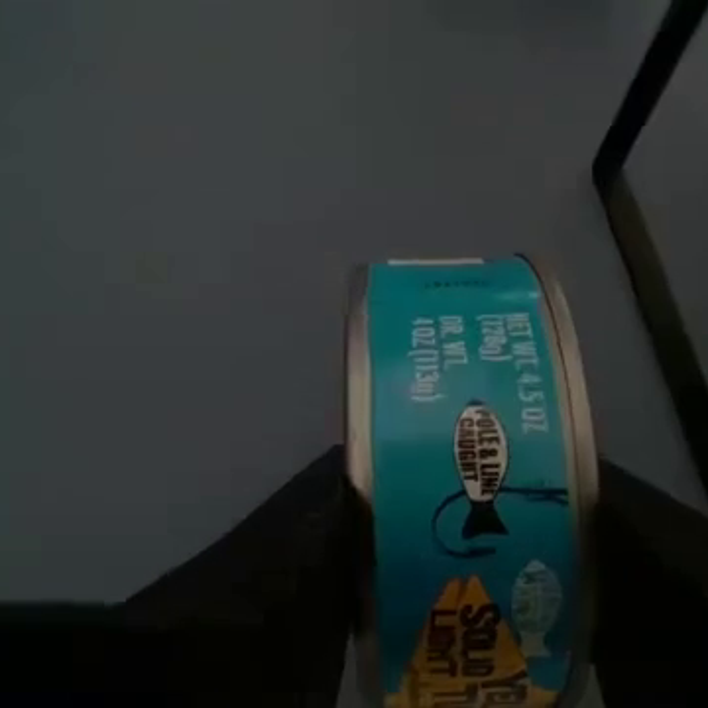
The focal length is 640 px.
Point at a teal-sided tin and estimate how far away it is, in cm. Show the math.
Position in the image: (472, 453)
Edge pixels: (354, 487), (595, 478)
Size in the image = sqrt((595 - 354)^2 + (487 - 478)^2) = 241 px
True size ≈ 3.2 cm
Distance from the camera = focal length * true size / size in the image = 640 * 3.2 / 241 = 8.5 cm
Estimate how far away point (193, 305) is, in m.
0.19
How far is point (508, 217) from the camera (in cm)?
20.7
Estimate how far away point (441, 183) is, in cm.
21.1
